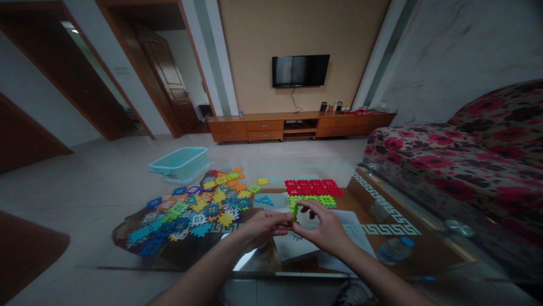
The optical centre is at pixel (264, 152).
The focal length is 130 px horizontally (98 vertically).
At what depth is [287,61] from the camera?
3363mm

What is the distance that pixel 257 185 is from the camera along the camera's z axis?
59.6 cm

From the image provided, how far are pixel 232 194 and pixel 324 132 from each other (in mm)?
1807

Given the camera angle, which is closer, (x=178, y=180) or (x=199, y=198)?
(x=199, y=198)

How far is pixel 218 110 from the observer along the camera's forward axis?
6.829ft

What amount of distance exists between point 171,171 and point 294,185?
555mm

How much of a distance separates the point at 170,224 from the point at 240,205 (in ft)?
0.76

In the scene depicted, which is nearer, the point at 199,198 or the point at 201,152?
the point at 199,198

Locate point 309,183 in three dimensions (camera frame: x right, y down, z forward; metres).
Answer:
(0.203, 0.185, 0.590)

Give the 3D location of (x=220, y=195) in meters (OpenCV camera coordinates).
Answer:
(-0.181, 0.237, 0.547)

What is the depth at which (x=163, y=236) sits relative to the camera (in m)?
0.41

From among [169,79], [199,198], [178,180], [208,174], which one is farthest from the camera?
[169,79]

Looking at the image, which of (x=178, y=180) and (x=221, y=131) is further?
(x=221, y=131)

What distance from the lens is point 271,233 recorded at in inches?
13.02

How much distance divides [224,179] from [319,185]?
43.9 centimetres

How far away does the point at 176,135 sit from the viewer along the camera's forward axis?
2.62 meters

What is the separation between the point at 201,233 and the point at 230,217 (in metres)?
0.10

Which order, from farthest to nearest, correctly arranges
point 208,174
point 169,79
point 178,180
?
1. point 169,79
2. point 208,174
3. point 178,180

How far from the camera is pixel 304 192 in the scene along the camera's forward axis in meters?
0.54

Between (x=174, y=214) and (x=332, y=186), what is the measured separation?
63.3cm

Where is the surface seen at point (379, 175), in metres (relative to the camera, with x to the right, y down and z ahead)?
(0.980, 0.255, 1.116)

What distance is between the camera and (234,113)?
2.08m

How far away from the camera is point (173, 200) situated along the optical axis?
21.14 inches
